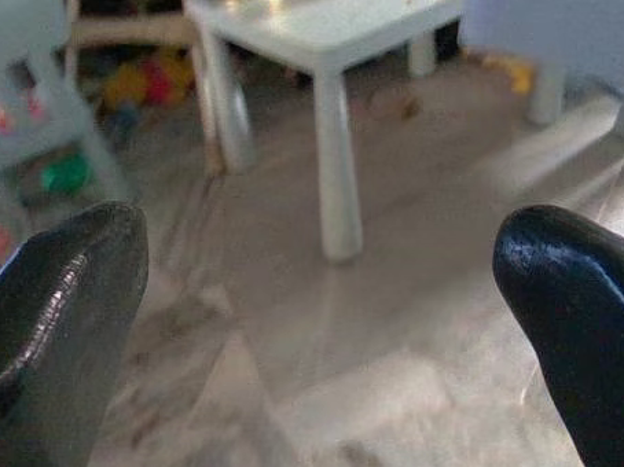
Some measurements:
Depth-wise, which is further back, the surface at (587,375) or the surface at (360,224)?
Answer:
the surface at (360,224)
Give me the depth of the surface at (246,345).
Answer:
1.040 m
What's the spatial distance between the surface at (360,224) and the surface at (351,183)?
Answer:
0.112 m
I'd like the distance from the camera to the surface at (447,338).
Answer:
0.990 m
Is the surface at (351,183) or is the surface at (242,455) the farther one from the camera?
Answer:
the surface at (351,183)
